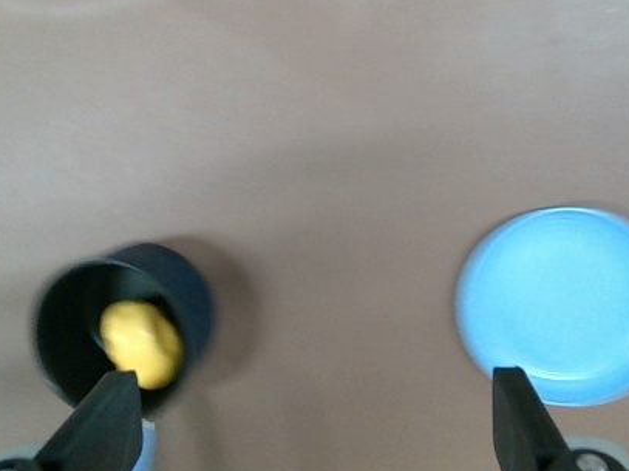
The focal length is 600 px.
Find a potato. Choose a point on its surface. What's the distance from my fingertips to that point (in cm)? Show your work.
Where the fingertips would meet: pixel (316, 377), depth: about 16.4 cm
Potato: pixel (141, 343), depth: about 61.1 cm
Forward = object depth - fingertip depth = 61.1 - 16.4 = 44.7 cm
Right of the fingertips: about -21.0 cm
Down from the fingertips: about 12.9 cm
Total distance = sqrt(forward^2 + right^2 + down^2) = sqrt(44.7^2 + (-21.0)^2 + 12.9^2) = 51.0 cm
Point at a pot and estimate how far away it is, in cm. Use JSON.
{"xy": [184, 291], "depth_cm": 60.2}
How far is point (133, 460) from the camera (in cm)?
14.6
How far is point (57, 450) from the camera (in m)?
0.114
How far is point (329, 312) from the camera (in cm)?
63.6
